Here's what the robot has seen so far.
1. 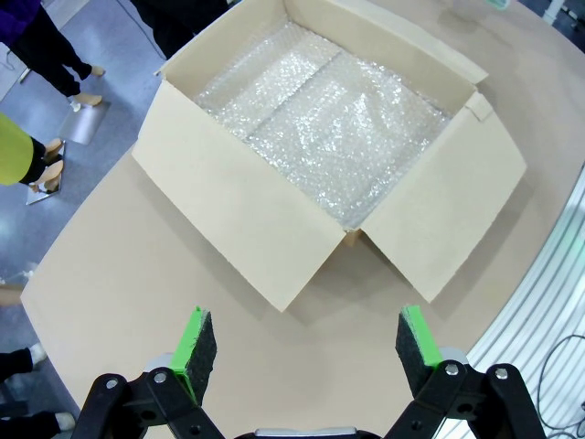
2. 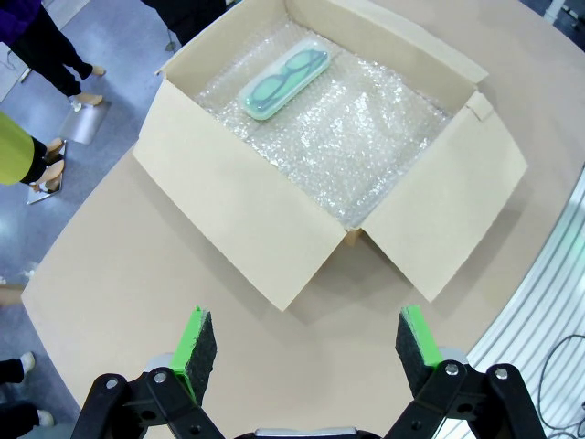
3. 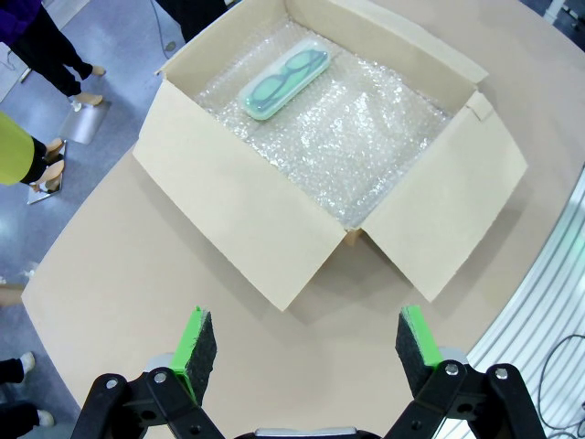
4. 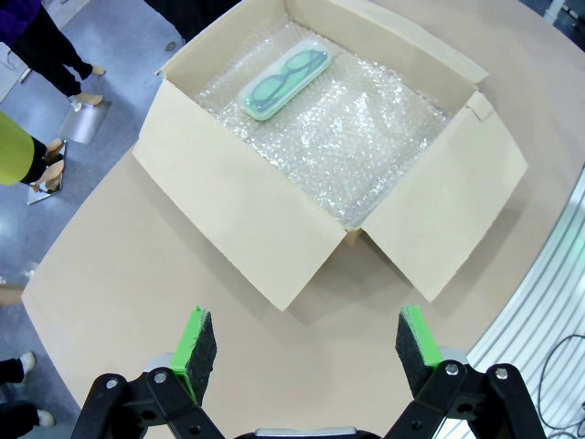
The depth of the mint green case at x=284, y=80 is 46.4 centimeters.
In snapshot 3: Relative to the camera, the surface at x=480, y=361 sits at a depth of 36.8 centimeters.
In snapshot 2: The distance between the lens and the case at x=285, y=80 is 46.4 centimeters.
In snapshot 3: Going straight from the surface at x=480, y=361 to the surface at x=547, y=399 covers 14.8 centimeters.
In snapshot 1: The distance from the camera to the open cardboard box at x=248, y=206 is 38.1 centimeters.
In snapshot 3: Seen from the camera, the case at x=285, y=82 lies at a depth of 46.3 centimeters.
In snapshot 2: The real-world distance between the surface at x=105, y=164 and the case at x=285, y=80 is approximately 154.4 centimeters.
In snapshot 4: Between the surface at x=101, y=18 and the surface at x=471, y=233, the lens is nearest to the surface at x=471, y=233.
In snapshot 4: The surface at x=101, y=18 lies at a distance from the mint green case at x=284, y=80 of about 266.5 centimeters.
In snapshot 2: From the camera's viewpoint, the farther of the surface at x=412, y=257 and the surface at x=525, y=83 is the surface at x=525, y=83.
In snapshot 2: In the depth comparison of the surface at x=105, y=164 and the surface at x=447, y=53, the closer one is the surface at x=447, y=53.
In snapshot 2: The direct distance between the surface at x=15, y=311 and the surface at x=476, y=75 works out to 246.3 centimeters.
